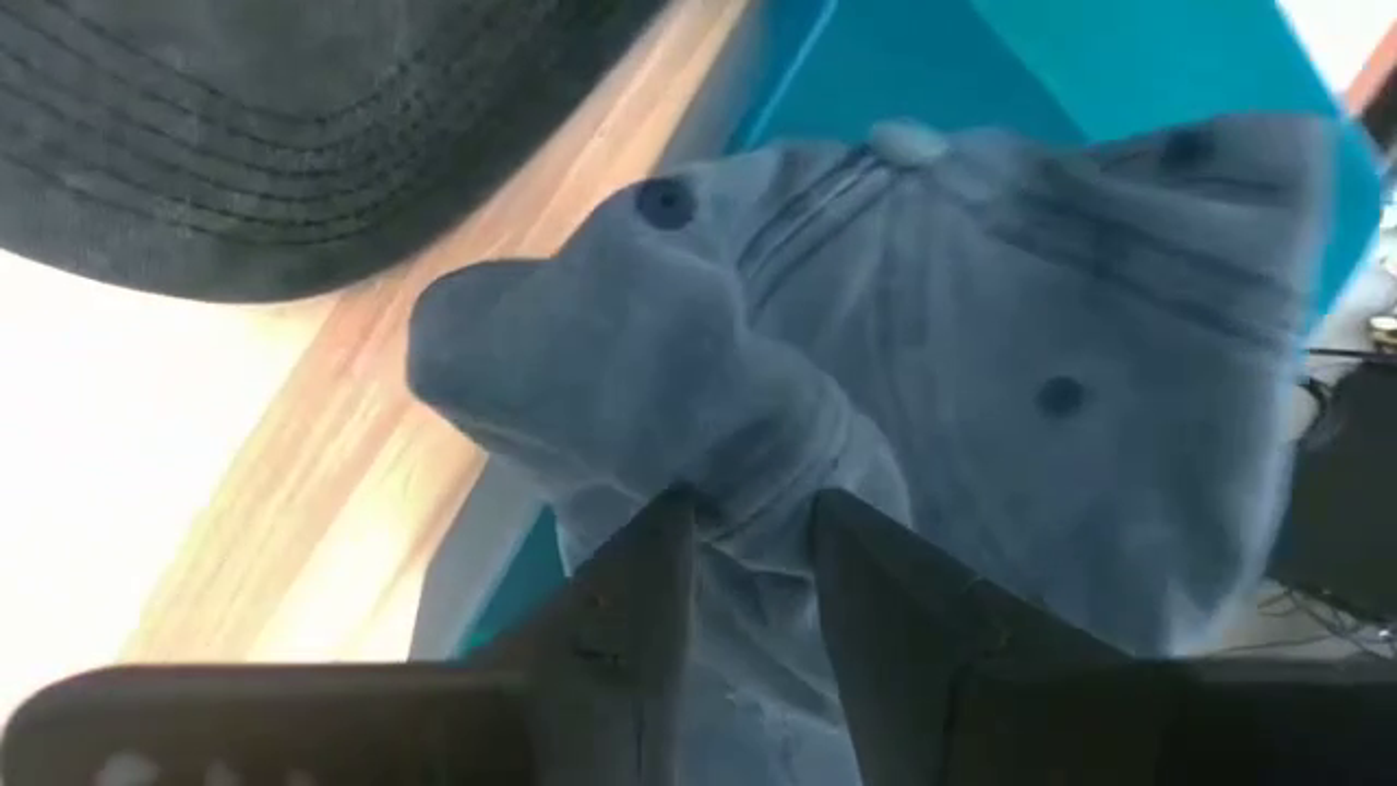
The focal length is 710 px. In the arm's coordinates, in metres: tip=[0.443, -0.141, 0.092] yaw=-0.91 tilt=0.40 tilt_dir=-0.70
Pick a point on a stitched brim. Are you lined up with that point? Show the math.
Stitched brim: pixel (254, 143)
Going straight down, the gripper lands at: (761, 516)
Error right in the picture: about -0.070 m
Error up in the picture: about 0.057 m
Picture right, in the arm's axes = (cos(yaw), sin(yaw)) = (cos(-0.91), sin(-0.91)) = (0.614, -0.790)
Picture up, in the arm's axes = (-sin(yaw), cos(yaw)) = (0.790, 0.614)
Move = error right * picture right + error up * picture up = -0.070 * (0.614, -0.790) + 0.057 * (0.790, 0.614) = (0.002, 0.090) m
Target = tip + move = (0.443, -0.141) + (0.002, 0.090) = (0.445, -0.051) m
Length of the move = sqrt(0.002^2 + 0.090^2) = 0.090 m
Lined up (within 0.02 m)? 0.090 >= 0.02, so no
